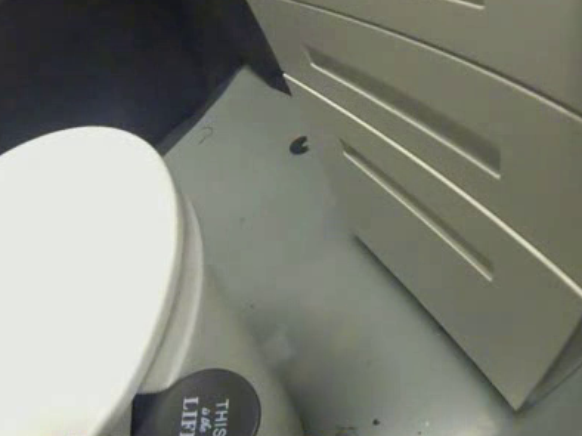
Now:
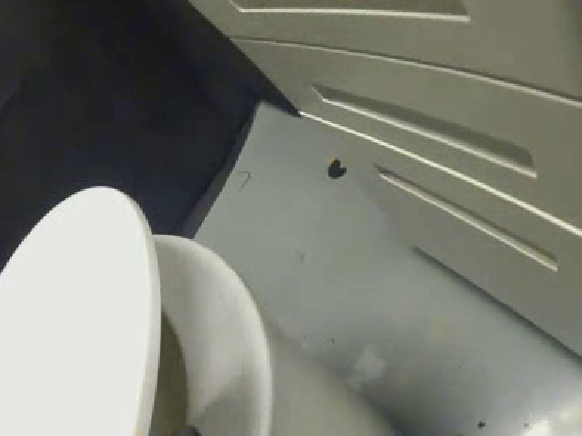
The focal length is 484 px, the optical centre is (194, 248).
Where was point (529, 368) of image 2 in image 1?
[434, 379]
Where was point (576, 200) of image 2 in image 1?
[532, 210]
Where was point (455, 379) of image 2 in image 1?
[357, 370]
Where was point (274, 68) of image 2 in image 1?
[272, 24]
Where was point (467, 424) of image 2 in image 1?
[363, 419]
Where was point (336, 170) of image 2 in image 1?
[298, 147]
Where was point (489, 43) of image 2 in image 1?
[494, 34]
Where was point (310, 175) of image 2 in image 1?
[272, 146]
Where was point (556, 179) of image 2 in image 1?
[517, 184]
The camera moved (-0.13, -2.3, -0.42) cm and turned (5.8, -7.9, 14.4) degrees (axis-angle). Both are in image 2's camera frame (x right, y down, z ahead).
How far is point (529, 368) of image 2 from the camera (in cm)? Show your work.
In image 1: (434, 379)
Lens distortion: too large to triangulate
Depth ≈ 48.4 cm
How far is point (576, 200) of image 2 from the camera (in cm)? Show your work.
In image 1: (532, 210)
Lens distortion: too large to triangulate
Depth ≈ 20.5 cm
